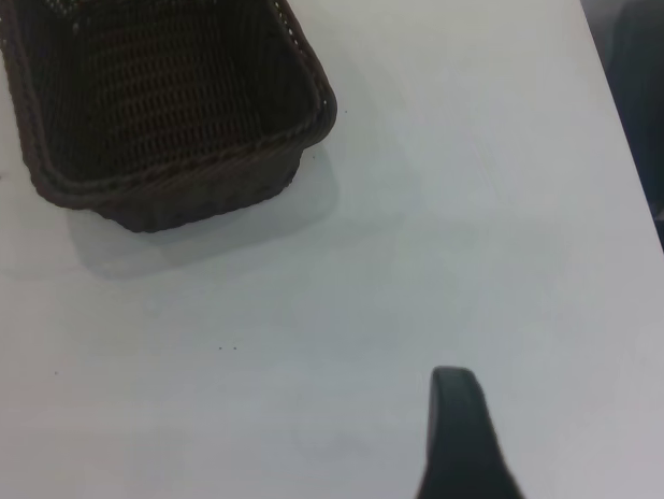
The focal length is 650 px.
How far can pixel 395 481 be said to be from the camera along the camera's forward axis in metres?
0.415

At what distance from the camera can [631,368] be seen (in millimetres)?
465

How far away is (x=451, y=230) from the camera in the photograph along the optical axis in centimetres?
51.6

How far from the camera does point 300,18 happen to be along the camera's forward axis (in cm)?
63.2

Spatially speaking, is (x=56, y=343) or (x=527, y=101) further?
(x=527, y=101)

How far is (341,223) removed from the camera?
0.514 metres

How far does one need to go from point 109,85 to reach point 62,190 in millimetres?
199

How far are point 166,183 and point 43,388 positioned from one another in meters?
0.164

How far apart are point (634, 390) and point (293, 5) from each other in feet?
1.489

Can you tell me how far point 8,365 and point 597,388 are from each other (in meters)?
0.400

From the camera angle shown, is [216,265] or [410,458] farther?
[216,265]

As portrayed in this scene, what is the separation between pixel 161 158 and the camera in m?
0.513

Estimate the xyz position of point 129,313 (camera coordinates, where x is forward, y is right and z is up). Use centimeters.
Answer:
(46.4, -14.4, -4.5)

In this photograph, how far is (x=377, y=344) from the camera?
462 mm

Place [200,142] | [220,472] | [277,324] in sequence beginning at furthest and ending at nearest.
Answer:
[200,142] → [277,324] → [220,472]

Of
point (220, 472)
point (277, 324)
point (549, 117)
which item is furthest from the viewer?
point (549, 117)

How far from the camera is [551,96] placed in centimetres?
59.8

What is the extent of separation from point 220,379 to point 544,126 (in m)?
0.353

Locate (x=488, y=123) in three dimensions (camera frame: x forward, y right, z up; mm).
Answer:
(577, 137, 111)

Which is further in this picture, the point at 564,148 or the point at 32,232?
the point at 564,148

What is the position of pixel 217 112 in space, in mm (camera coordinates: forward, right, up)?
(541, -95, 113)

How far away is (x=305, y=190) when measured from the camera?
0.528m

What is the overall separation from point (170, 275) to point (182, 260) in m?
0.015
